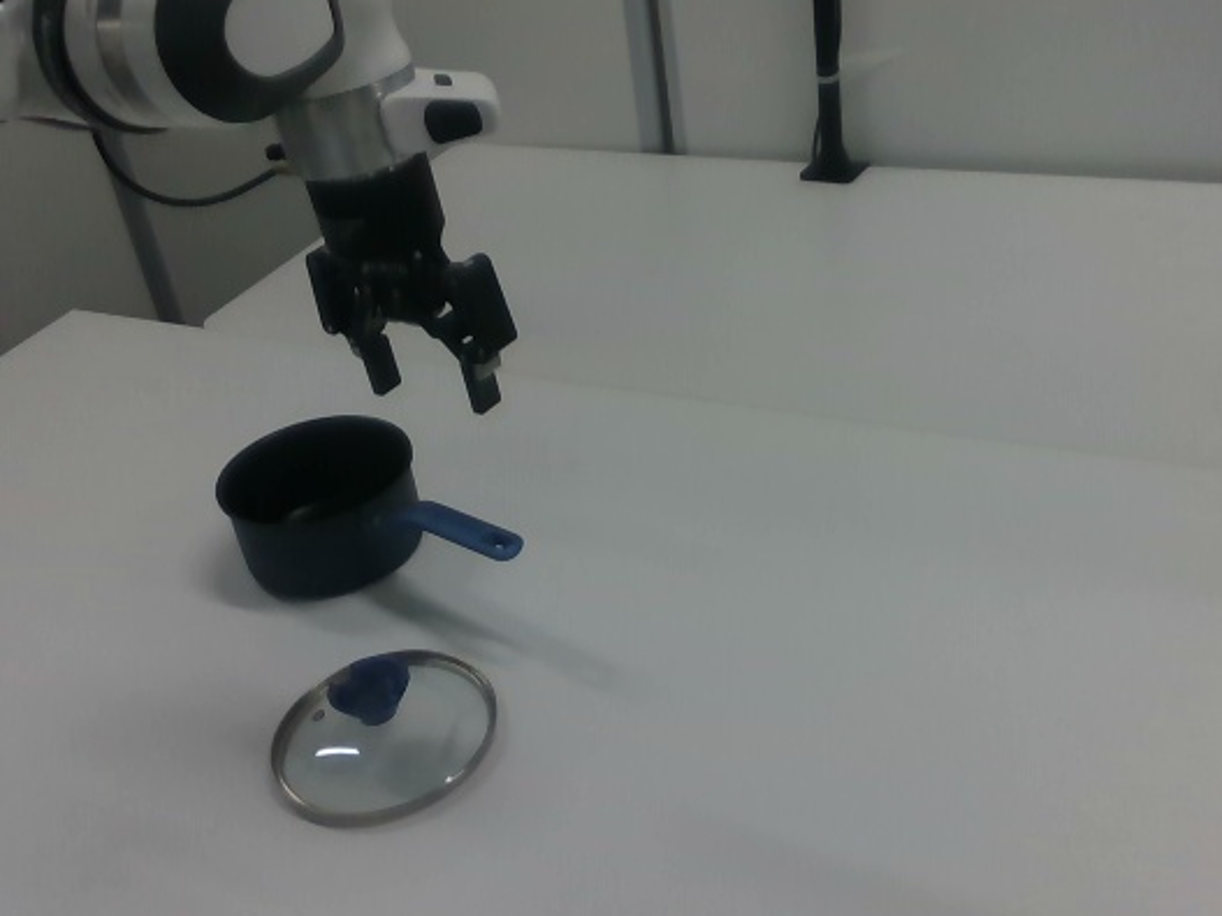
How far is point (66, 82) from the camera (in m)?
0.739
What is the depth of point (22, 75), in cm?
74.1
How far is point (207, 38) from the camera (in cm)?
69.0
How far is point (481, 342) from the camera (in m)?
0.856
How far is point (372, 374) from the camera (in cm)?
94.3
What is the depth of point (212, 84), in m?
0.701
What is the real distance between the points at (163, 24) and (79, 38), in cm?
6.2
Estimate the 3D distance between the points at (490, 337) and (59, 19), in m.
0.292
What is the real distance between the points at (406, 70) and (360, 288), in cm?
14.4
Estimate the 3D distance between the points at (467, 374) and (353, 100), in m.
0.182
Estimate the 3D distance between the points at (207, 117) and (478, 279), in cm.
19.2
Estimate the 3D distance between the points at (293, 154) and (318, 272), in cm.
11.3
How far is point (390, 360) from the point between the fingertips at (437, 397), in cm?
4.8
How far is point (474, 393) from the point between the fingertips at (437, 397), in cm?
5.3
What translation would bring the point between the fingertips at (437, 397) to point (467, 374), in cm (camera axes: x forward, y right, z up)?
-5.0, 2.6, 1.2
